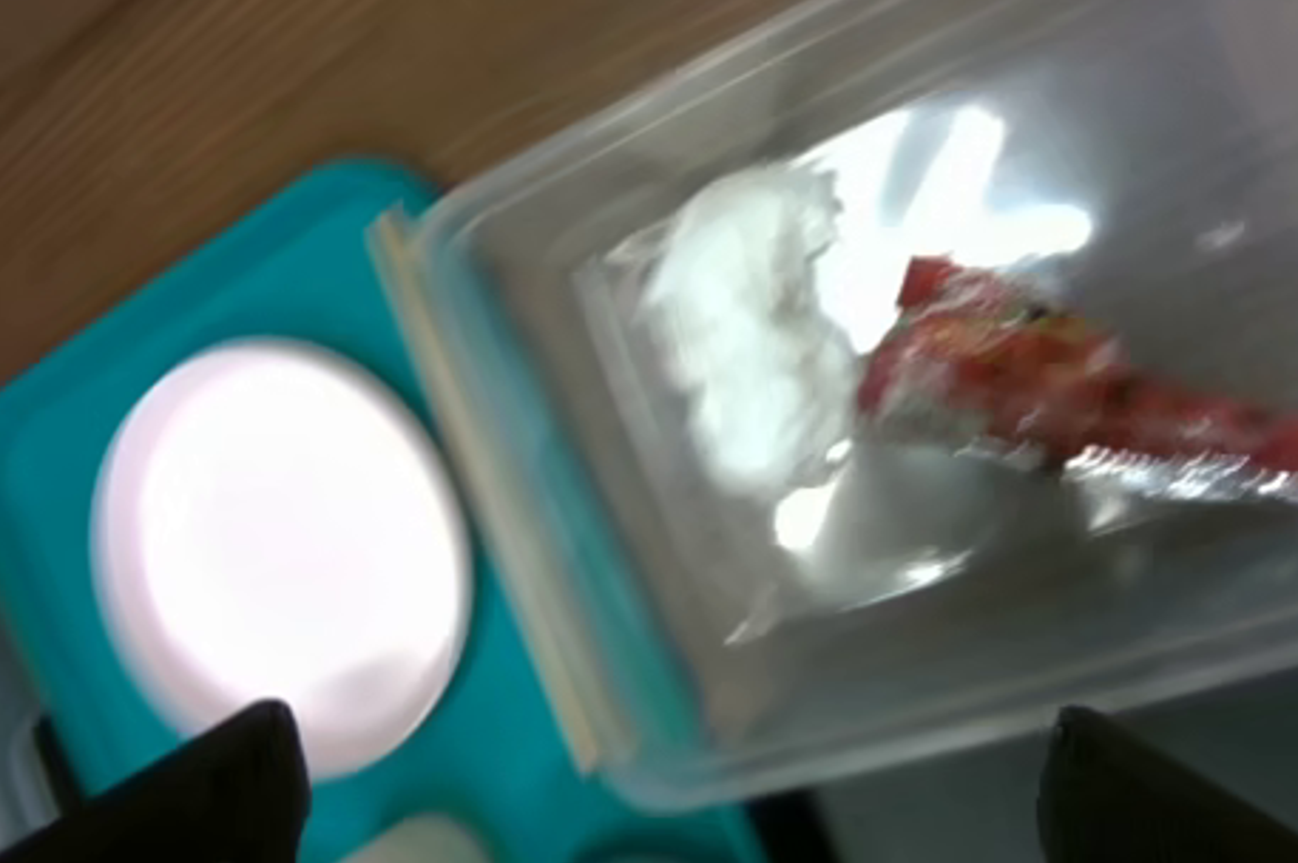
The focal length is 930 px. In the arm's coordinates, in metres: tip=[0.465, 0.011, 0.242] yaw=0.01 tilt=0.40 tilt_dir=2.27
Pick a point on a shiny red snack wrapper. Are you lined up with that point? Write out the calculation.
Shiny red snack wrapper: pixel (1001, 381)
Spot straight below the gripper: (849, 439)
Offset right in the picture ≈ 0.047 m
Offset up in the picture ≈ 0.023 m
Picture right, in the arm's axes = (cos(yaw), sin(yaw)) = (cos(0.01), sin(0.01)) = (1.000, 0.010)
Picture up, in the arm's axes = (-sin(yaw), cos(yaw)) = (-0.010, 1.000)
Move = offset right × picture right + offset up × picture up = 0.047 × (1.000, 0.010) + 0.023 × (-0.010, 1.000) = (0.047, 0.023) m
New position = tip + move = (0.465, 0.011) + (0.047, 0.023) = (0.512, 0.034) m
Length of the move = √(0.047² + 0.023²) = 0.052 m
Lined up (within 0.02 m)? 0.052 ≥ 0.02, so no
